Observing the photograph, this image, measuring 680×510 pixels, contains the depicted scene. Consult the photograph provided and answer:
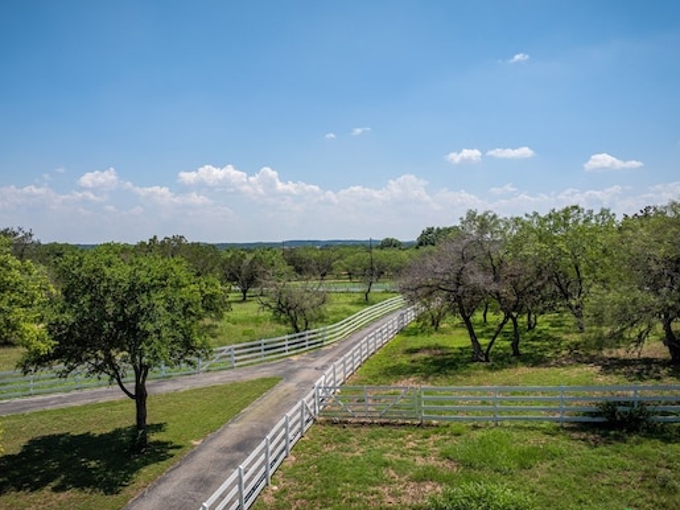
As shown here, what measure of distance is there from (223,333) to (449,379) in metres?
20.5

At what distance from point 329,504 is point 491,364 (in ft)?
51.5

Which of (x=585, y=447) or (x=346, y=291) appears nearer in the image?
(x=585, y=447)

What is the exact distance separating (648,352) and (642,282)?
8.61 meters

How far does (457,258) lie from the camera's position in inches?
1007

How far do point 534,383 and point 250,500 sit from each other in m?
13.6

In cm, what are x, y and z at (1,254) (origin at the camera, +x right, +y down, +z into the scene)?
(-863, -1, 1207)

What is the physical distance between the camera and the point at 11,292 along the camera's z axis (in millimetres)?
11061

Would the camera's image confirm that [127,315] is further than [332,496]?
Yes

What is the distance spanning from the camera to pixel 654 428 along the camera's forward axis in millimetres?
15499

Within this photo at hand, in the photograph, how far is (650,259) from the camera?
19.9m

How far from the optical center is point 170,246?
48677 millimetres

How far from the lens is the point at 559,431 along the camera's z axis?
52.0ft

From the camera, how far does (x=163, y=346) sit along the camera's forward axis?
15175 millimetres

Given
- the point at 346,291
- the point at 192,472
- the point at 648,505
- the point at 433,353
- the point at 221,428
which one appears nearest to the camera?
the point at 648,505

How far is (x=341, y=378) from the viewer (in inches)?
936

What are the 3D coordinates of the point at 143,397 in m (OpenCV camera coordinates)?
(-6.77, 4.87, 16.69)

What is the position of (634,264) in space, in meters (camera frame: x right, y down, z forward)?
(12.28, 0.39, 21.09)

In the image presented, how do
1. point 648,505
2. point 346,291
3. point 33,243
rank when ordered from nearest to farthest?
point 648,505 < point 33,243 < point 346,291

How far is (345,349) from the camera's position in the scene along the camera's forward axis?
31.4 meters

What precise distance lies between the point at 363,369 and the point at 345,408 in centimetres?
815

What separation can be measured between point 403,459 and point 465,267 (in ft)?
42.7

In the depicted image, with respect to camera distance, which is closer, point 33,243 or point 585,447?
point 585,447
